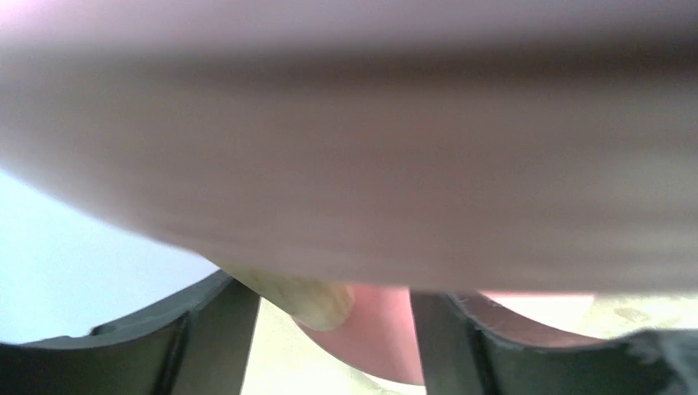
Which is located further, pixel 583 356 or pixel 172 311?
pixel 172 311

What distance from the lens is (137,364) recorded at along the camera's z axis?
0.189 ft

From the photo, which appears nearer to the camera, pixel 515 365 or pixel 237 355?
pixel 515 365

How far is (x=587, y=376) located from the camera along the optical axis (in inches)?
1.56

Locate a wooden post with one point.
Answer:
(304, 298)

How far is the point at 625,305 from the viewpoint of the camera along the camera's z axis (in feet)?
1.074

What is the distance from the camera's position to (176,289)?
0.323 metres

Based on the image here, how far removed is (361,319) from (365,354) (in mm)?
15

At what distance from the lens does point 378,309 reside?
168 mm

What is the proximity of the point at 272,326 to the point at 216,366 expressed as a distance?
0.290m

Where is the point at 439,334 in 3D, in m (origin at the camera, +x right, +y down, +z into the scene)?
(0.022, 0.035, 0.091)

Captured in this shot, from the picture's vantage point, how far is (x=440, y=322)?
0.296 feet

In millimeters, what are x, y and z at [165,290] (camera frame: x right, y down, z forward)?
(-171, 84, 322)

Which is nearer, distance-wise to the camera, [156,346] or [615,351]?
[615,351]

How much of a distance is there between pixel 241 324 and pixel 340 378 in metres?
0.257

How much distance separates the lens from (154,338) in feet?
0.214

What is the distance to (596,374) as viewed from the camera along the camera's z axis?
0.125 feet

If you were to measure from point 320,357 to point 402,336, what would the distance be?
0.696 feet
